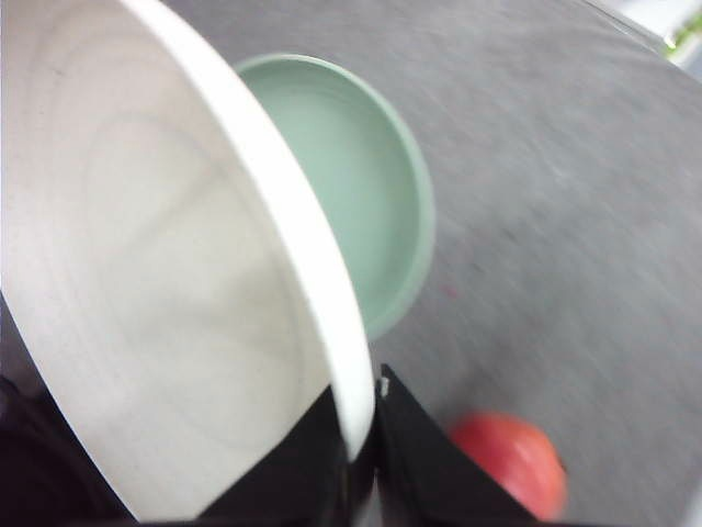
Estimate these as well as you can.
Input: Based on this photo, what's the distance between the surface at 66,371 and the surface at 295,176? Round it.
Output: around 19 centimeters
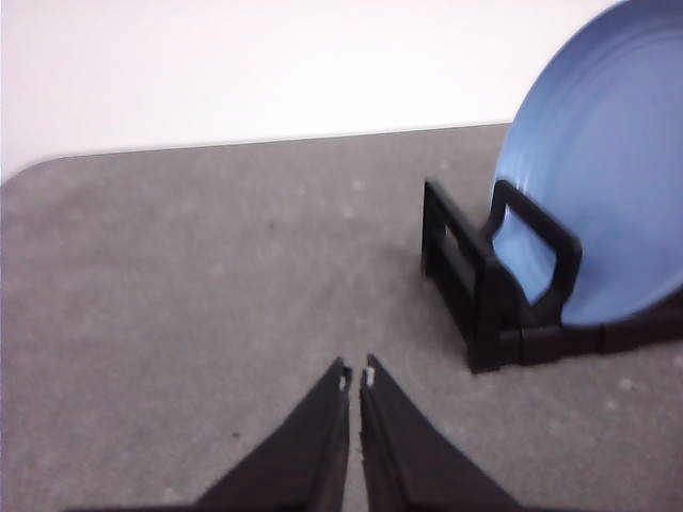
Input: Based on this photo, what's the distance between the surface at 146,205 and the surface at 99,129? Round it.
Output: around 24 centimeters
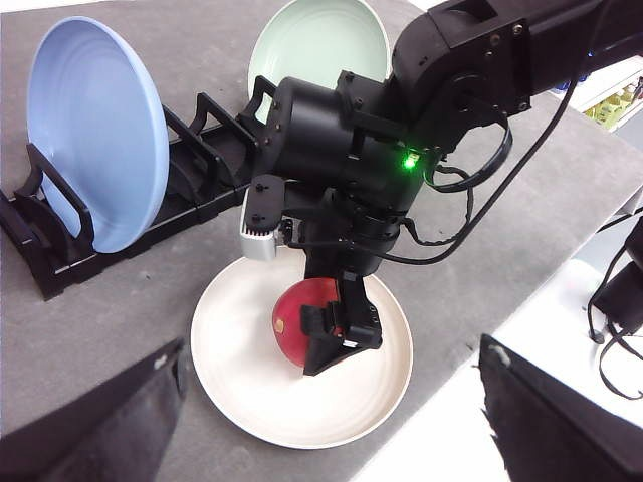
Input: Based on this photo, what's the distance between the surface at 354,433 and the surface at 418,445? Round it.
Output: around 6 centimeters
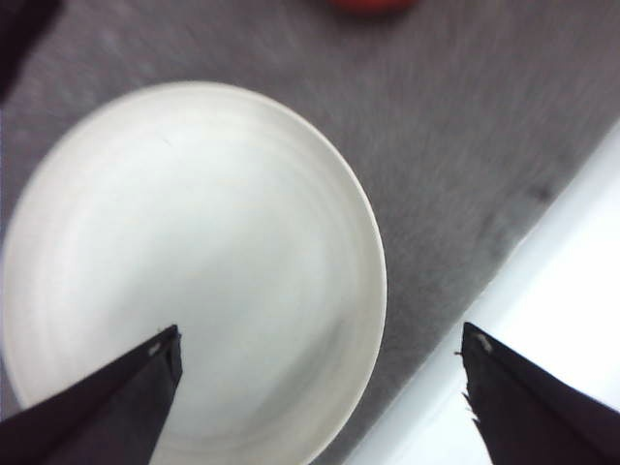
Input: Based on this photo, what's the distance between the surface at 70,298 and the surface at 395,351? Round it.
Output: around 18 centimeters
